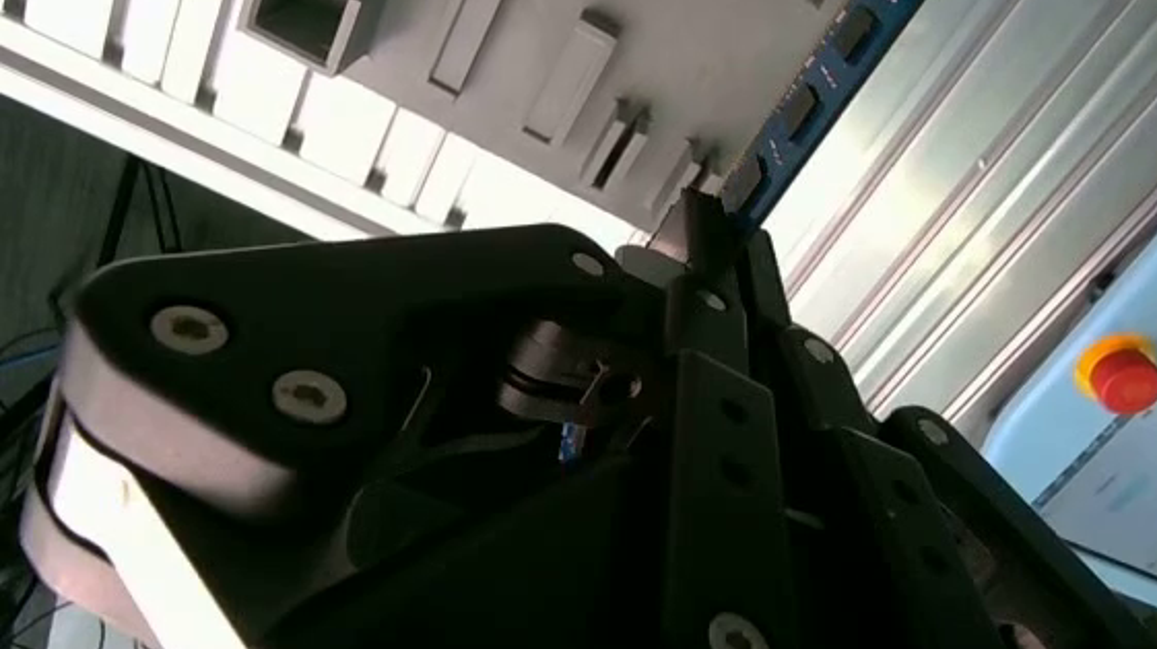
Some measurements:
Q: Any idea how wide the red button is? Use cm. A rough figure will do. Don't use digits.
A: Three centimetres
